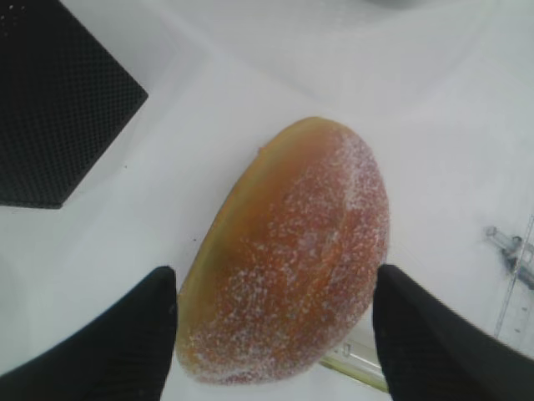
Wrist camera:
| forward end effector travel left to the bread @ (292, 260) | 2 cm |
